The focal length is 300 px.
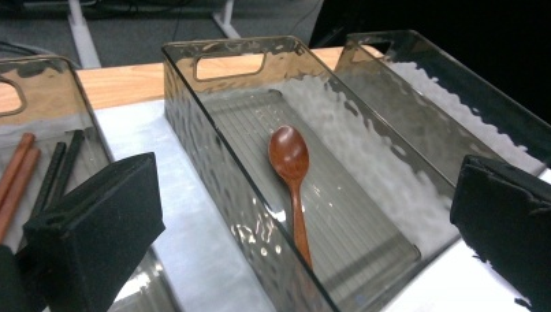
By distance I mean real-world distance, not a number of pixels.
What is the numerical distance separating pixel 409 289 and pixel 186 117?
9.46 inches

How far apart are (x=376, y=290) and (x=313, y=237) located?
65 mm

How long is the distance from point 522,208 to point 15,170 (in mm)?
291

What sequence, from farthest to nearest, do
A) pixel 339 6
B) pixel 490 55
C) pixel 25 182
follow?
pixel 339 6, pixel 490 55, pixel 25 182

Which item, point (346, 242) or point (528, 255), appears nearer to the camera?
point (528, 255)

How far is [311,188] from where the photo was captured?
29.5cm

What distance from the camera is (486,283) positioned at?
10.84 inches

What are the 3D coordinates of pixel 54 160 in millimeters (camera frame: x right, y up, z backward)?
(-176, -4, -235)

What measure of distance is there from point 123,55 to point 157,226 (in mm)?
1504

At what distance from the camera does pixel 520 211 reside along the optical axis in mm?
65

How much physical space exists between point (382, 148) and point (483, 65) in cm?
58.7

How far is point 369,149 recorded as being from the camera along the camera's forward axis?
0.296m

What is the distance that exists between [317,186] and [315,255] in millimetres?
73

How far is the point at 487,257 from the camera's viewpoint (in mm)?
75

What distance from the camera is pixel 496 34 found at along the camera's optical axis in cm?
64.2

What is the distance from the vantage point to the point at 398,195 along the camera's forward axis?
0.924ft

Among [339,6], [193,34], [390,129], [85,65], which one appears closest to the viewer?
[390,129]

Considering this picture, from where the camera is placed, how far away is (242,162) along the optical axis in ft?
0.968

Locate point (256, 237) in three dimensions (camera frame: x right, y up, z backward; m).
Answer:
(-0.013, -0.056, -0.203)

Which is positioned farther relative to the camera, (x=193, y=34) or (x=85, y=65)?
(x=193, y=34)

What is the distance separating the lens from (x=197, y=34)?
162.5 centimetres

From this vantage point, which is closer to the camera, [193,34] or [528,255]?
[528,255]

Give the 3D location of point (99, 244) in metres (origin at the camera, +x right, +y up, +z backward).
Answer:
(-0.036, -0.018, -0.061)
